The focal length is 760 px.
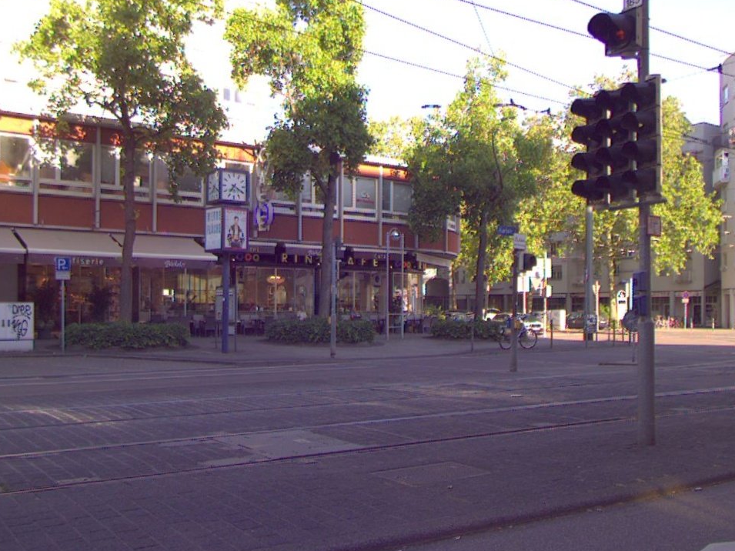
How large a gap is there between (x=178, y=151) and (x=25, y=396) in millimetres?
18204

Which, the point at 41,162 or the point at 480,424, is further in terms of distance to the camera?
the point at 41,162

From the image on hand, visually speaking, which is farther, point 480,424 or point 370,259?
point 370,259

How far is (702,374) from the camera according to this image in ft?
49.6

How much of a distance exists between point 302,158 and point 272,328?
6.10 m

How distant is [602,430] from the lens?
8.08 m

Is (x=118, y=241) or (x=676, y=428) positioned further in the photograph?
(x=118, y=241)

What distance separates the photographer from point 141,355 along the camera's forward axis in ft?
68.1

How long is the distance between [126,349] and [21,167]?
9.61 m

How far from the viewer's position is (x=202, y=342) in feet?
80.3

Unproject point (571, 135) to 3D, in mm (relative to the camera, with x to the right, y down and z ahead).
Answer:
(2066, -1376, 7975)

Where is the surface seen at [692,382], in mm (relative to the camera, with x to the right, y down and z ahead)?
(5609, 1795, 13595)

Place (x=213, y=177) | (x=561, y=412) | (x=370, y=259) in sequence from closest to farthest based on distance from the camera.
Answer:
(x=561, y=412), (x=213, y=177), (x=370, y=259)

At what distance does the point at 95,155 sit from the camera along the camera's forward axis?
27817 millimetres

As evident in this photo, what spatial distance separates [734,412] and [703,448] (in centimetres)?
292

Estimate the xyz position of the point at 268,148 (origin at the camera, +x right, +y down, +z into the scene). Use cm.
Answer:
(-365, -450, 2773)

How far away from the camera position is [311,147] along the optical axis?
28229 mm

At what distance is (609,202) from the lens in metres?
7.95

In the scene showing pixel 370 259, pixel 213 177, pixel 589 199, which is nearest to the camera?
pixel 589 199

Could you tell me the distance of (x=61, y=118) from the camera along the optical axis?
2349cm

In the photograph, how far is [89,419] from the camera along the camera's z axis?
27.5 feet

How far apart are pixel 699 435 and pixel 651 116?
3.12 metres

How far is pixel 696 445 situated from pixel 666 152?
2736 inches
